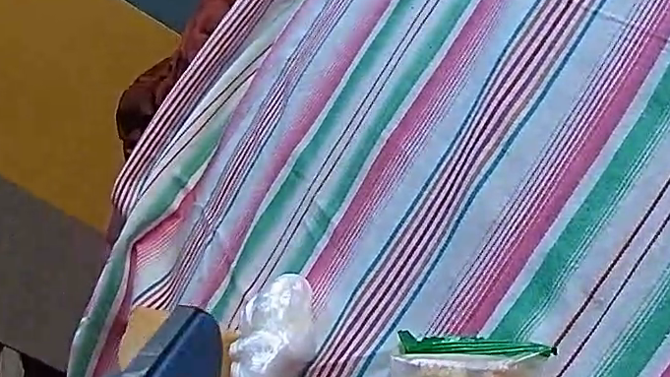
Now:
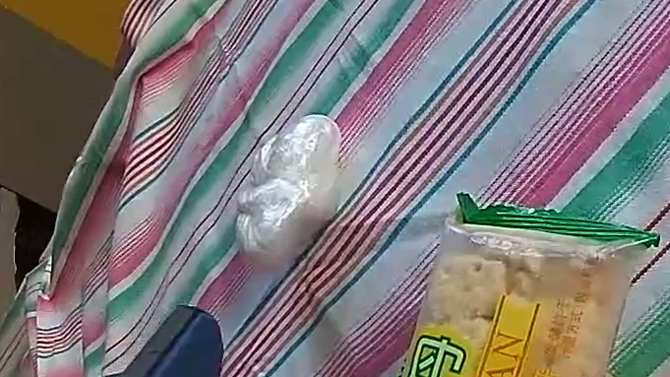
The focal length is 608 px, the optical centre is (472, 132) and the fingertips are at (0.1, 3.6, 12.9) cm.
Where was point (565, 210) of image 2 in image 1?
[492, 335]
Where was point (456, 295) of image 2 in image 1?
out of view
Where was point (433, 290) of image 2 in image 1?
out of view
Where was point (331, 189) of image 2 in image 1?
[306, 336]
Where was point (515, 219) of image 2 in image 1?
[446, 347]
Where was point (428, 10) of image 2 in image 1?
[373, 175]
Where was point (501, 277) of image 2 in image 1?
out of view
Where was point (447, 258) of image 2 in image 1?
out of view
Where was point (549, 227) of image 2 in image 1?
[473, 350]
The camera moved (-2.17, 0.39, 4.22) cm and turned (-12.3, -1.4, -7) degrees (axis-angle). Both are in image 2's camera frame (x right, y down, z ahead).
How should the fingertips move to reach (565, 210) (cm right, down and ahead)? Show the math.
In image 1: (492, 335)
Lens distortion: small
With the camera's turn undone = (492, 335) rotated by (12.3, 1.4, 7) degrees = (490, 200)
Shift in x = 490 - 565 = -75 px
Pixels from centre = 490 - 472 = 18 px
Depth = (focal length * move right - pixels from centre * move ahead) / shift = (608 * (-2.17) - 18 * 4.22) / (-75) = (-1319.36 - 75.96) / (-75) = -1395.32 / (-75) = 18.6 cm
Right of the camera = (x - centre x) * depth / focal length = (565 - 472) * 18.6 / 608 = 2.8 cm
Down from the camera = (y - centre y) * depth / focal length = (210 - 132) * 18.6 / 608 = 2.4 cm
Offset = (right, down, depth) - fingertips = (2.8, 2.4, 18.6) - (0.1, 3.6, 12.9) = (2.7, -1.2, 5.7) cm
Would the fingertips close on that exact spot? no
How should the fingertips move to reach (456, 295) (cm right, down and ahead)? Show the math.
In image 1: out of view, so can't triangulate
Depth: about 14.8 cm
Right of the camera = (x - centre x) * depth / focal length = (456 - 472) * 14.8 / 608 = -0.4 cm
Down from the camera = (y - centre y) * depth / focal length = (295 - 132) * 14.8 / 608 = 4.0 cm
Offset = (right, down, depth) - fingertips = (-0.4, 4.0, 14.8) - (0.1, 3.6, 12.9) = (-0.5, 0.4, 1.9) cm
Would the fingertips close on that exact spot? no
